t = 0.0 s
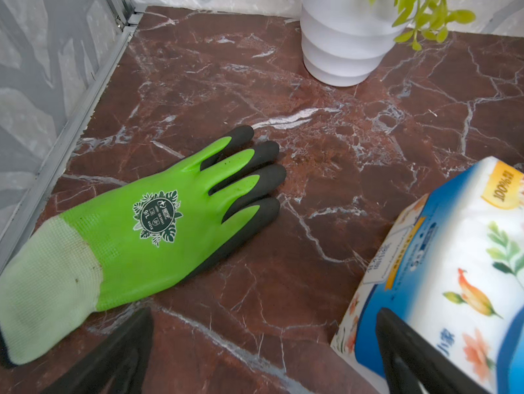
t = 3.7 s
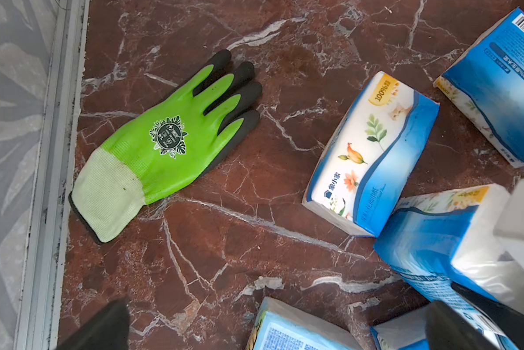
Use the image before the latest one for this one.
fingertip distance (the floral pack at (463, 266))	3.7 inches
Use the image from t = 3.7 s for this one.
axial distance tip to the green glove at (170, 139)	9.4 inches
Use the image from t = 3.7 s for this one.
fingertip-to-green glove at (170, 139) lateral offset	left 4.8 inches
